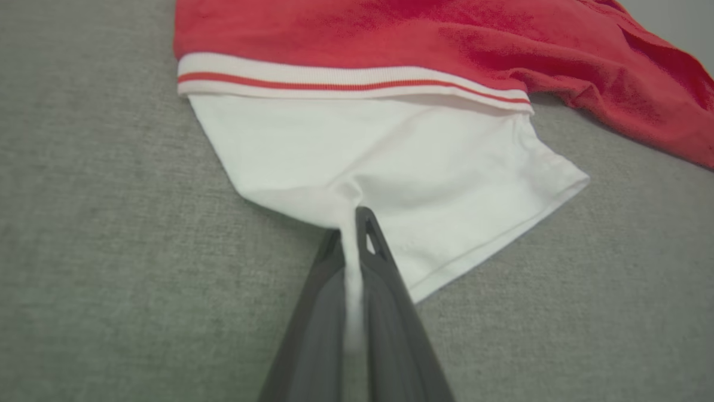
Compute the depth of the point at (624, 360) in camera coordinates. The depth is 11 centimetres.
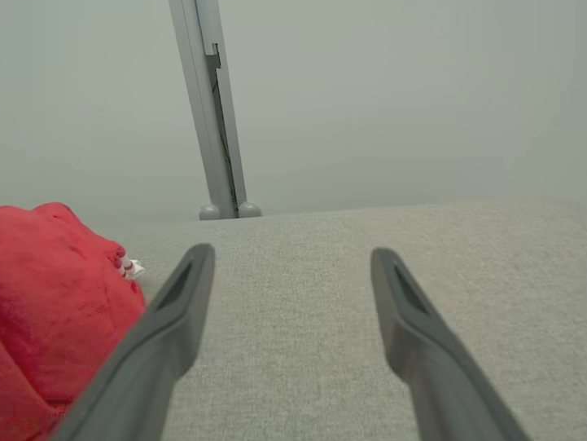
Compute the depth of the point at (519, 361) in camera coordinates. The depth is 21 centimetres.
